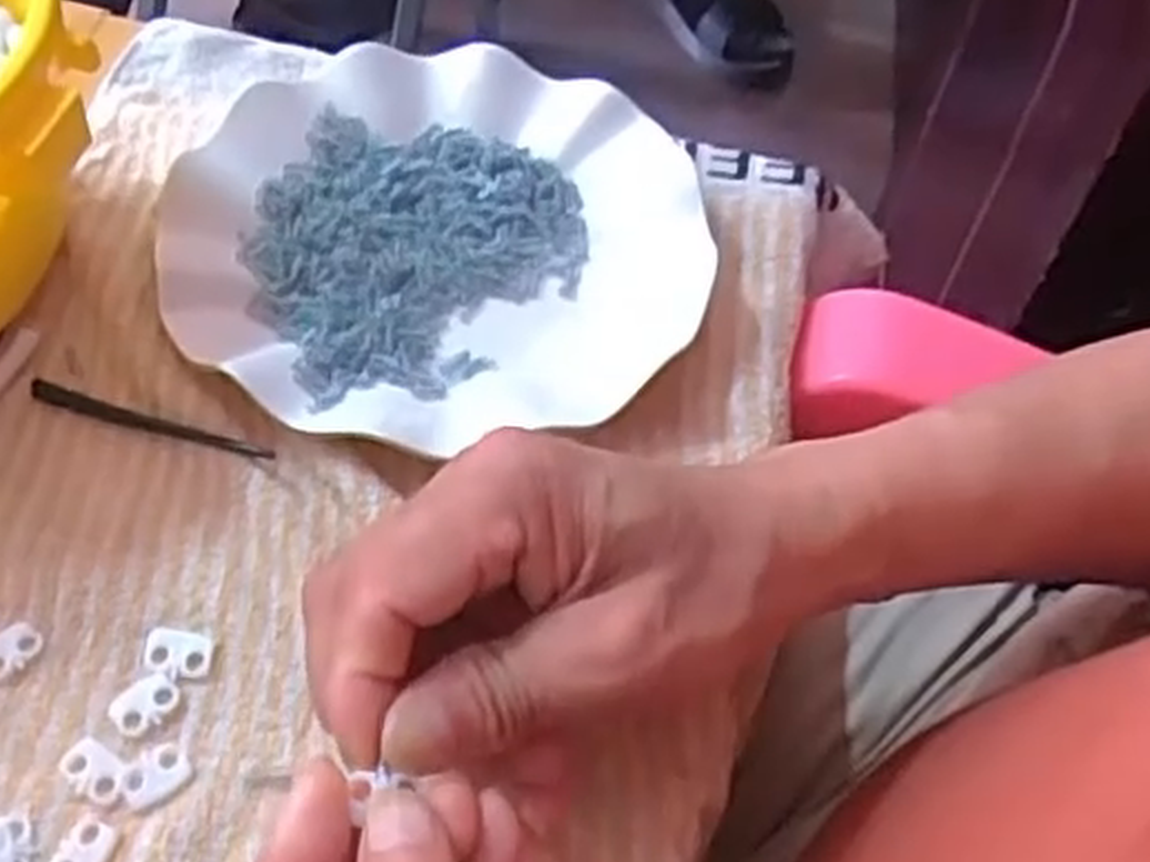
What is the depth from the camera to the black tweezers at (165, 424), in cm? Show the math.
Edge pixels: (29, 389), (274, 462)
True size parallel to the image plane: about 8.0 cm
Apparent size = sqrt((274 - 29)^2 + (462 - 389)^2) = 256 px
Focal length: about 1300 px
Depth = focal length * true size / apparent size = 1300 * 8.0 / 256 = 40.6 cm
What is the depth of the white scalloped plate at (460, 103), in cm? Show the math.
Edge pixels: (154, 252), (718, 252)
True size parallel to the image plane: about 19.8 cm
Apparent size = 718 - 154 = 564 px
Depth = focal length * true size / apparent size = 1300 * 19.8 / 564 = 45.6 cm
